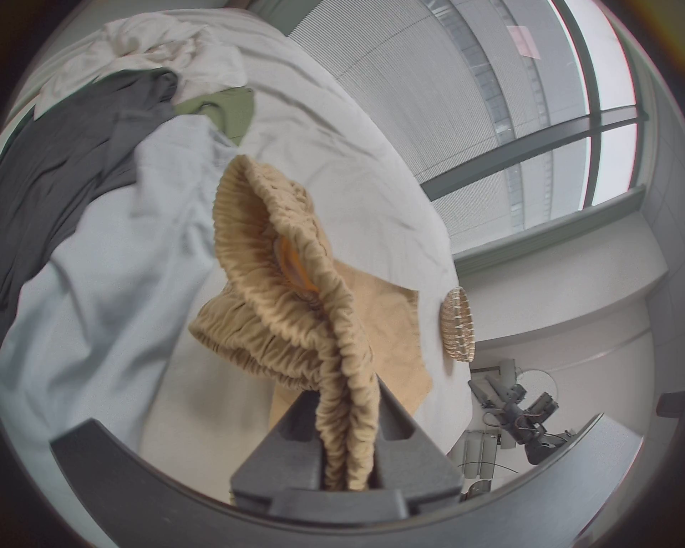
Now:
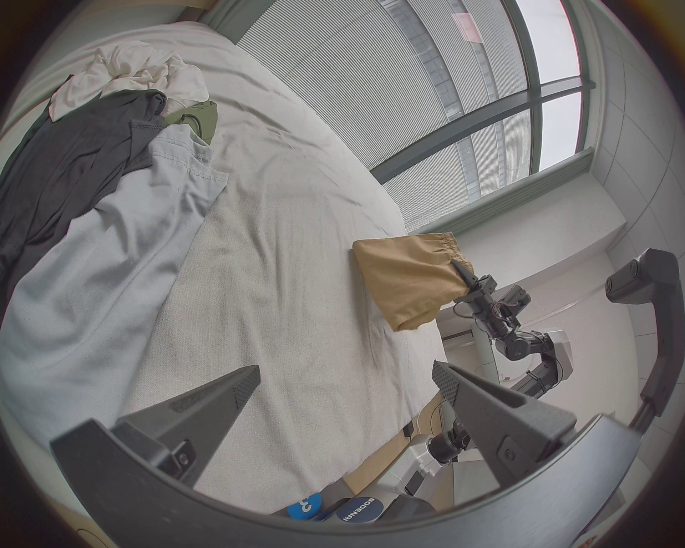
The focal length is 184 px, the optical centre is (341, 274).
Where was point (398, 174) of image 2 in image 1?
[447, 194]
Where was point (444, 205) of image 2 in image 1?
[491, 231]
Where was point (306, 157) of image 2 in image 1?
[360, 168]
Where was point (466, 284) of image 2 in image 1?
moved
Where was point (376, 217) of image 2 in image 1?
[426, 243]
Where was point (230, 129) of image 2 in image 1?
[271, 127]
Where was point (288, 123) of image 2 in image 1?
[341, 126]
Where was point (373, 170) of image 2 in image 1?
[422, 185]
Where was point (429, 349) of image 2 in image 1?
[458, 397]
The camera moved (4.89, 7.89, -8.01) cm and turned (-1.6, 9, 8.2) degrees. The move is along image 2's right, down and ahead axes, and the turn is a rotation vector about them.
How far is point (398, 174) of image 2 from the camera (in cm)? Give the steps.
Match in image 1: (447, 194)
Lens distortion: too large to triangulate
Estimated depth ≈ 137.5 cm
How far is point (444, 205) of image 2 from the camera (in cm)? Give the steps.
Match in image 1: (491, 231)
Lens distortion: too large to triangulate
Estimated depth ≈ 170.0 cm
